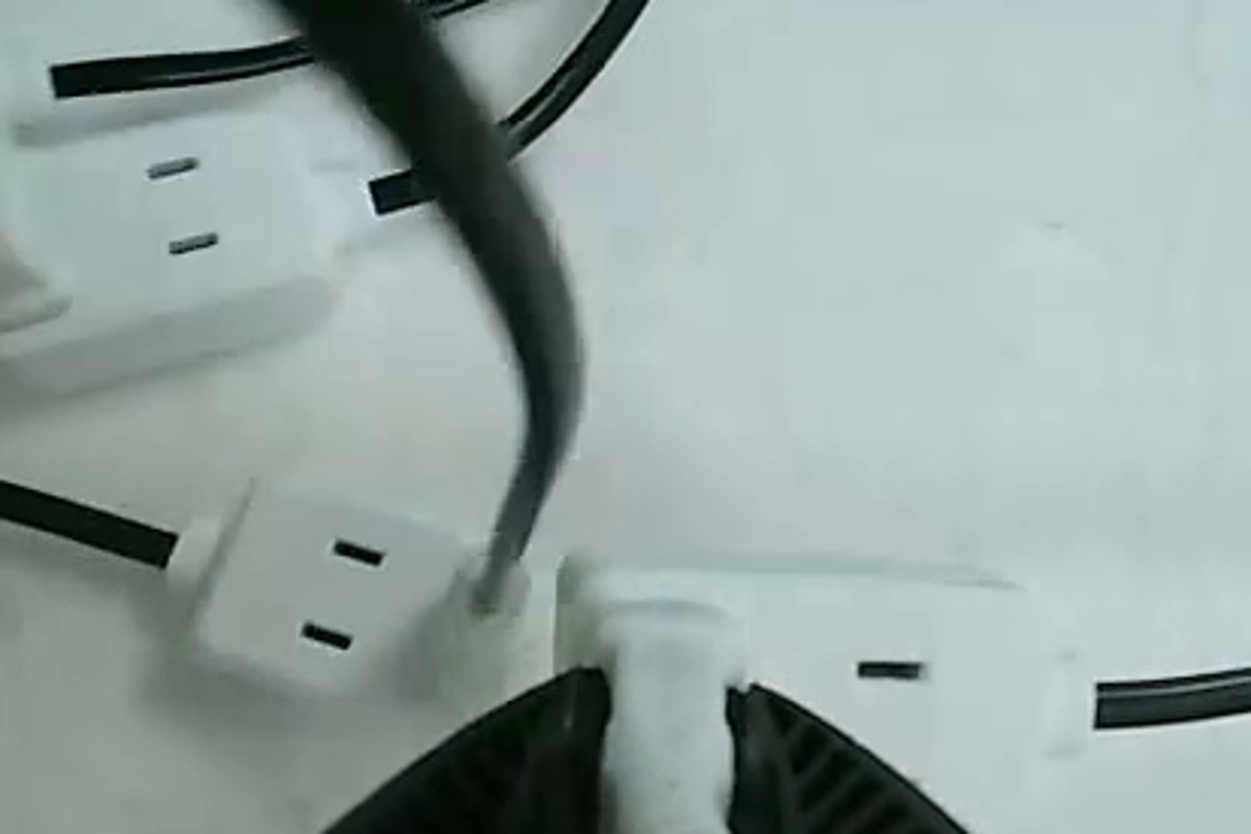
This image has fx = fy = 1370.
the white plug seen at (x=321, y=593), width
Just about 26 millimeters.
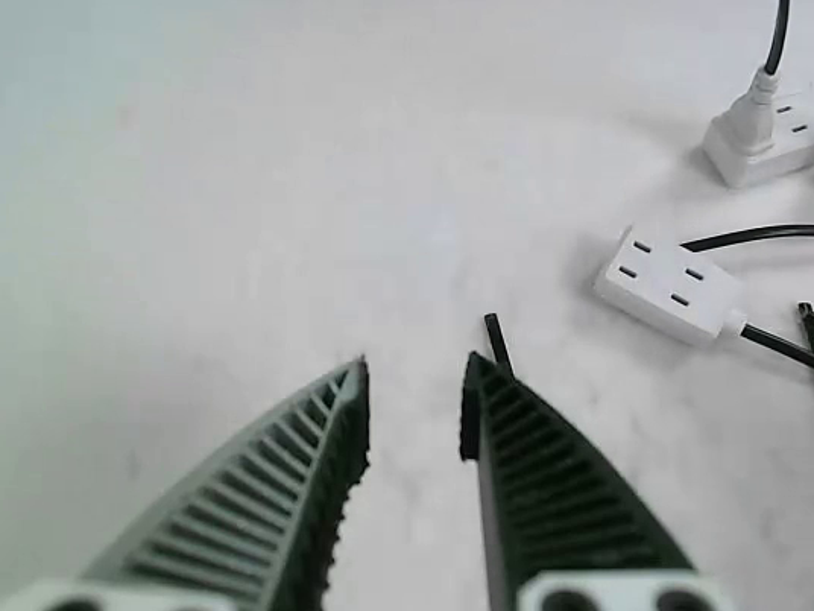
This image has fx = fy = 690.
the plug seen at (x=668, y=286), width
Just about 29 millimeters.
